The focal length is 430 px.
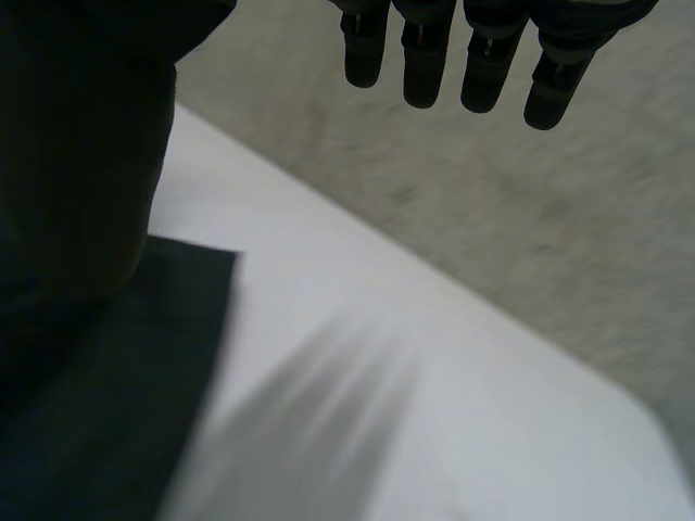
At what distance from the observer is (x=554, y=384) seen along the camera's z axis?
511 millimetres

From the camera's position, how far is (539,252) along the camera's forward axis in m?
0.58

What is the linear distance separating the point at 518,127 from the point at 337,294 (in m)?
0.33

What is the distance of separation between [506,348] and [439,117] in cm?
32.0

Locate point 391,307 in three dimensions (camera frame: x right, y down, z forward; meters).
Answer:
(0.054, 0.057, 0.483)

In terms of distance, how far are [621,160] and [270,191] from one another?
45.3cm

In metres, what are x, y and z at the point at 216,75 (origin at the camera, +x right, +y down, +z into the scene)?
(-0.211, -0.302, 0.707)

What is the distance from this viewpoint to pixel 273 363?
0.32 meters

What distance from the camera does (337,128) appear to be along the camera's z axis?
0.65 metres

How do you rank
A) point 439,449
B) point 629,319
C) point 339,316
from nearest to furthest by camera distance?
point 439,449 → point 339,316 → point 629,319

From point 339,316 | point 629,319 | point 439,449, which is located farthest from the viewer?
point 629,319

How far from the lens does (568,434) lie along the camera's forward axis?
17.19 inches

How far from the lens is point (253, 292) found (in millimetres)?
398

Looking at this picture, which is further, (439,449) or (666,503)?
(666,503)

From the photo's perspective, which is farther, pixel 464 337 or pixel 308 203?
pixel 308 203

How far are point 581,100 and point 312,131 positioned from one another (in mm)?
370

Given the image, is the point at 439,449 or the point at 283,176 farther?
the point at 283,176

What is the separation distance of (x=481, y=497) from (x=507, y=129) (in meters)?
0.44

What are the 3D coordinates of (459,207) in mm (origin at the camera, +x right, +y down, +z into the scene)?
(165, -70, 609)

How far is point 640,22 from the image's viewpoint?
47.6cm

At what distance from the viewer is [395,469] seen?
29.6cm

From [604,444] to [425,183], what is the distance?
0.38m

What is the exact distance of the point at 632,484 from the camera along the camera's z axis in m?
0.42
